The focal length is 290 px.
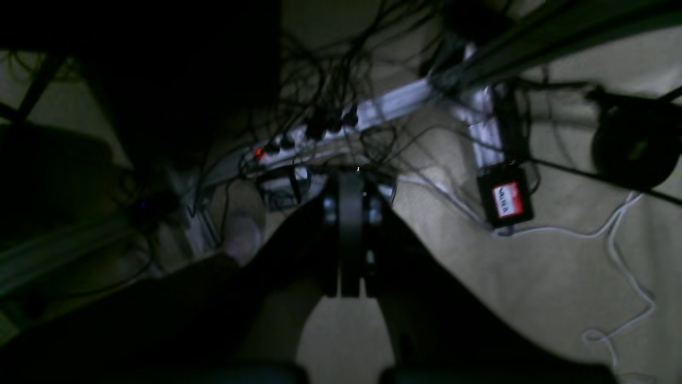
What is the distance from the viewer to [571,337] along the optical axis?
38.1 cm

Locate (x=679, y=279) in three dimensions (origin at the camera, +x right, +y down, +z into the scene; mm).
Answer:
(403, 103, 342)

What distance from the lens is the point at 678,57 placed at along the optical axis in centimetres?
28.8

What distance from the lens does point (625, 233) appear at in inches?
13.36

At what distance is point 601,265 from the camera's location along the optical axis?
1.158ft

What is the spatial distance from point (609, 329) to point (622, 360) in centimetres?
5.1

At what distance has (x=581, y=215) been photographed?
34.5 cm

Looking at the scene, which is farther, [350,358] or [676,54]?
[350,358]

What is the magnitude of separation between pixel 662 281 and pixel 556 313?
0.125 meters

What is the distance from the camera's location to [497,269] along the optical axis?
379mm

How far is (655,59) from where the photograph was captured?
293mm

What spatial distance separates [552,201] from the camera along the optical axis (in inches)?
13.66

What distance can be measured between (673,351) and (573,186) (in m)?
0.263

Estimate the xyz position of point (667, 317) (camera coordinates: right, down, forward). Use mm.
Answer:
(404, 154, 354)

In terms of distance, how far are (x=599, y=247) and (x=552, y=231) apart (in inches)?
2.26

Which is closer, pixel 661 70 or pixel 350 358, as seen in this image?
pixel 661 70

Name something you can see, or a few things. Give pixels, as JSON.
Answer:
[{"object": "power strip", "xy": [303, 136]}]
